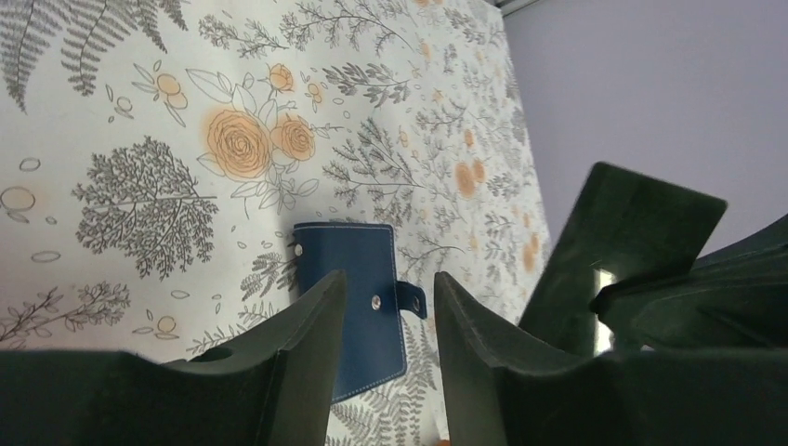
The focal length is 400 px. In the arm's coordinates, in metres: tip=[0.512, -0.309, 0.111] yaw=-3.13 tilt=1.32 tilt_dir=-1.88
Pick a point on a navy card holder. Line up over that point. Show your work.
Navy card holder: at (351, 246)
Where the gripper would land: (243, 297)
Gap right in the picture ≈ 0.058 m
Gap up in the picture ≈ 0.035 m
Picture right, in the arm's axes = (cos(yaw), sin(yaw)) = (cos(-3.13), sin(-3.13)) = (-1.000, -0.012)
Picture up, in the arm's axes = (-sin(yaw), cos(yaw)) = (0.012, -1.000)
Move = gap right × picture right + gap up × picture up = 0.058 × (-1.000, -0.012) + 0.035 × (0.012, -1.000) = (-0.058, -0.036) m
New position = tip + move = (0.512, -0.309) + (-0.058, -0.036) = (0.454, -0.345) m
Distance to move = √((-0.058)² + (-0.036)²) = 0.068 m
Already lined up (within 0.02 m)? 0.068 ≥ 0.02, so no
